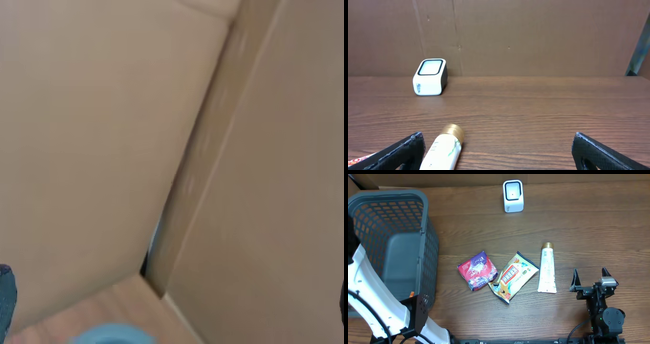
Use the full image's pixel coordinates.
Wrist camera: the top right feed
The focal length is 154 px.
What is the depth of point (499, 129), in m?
0.357
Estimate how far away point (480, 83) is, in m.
0.582
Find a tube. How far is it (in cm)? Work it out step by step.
Location: (442, 148)
Endpoints: (432, 144), (458, 156)
Size in the image = sqrt((458 - 432)^2 + (156 - 144)^2) = 29 px
Actual size: about 5.0 cm
Depth = focal length * actual size / size in the image = 154 * 5.0 / 29 = 26.6 cm
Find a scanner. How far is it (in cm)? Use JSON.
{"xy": [430, 77], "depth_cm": 48.4}
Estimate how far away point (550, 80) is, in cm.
59.5
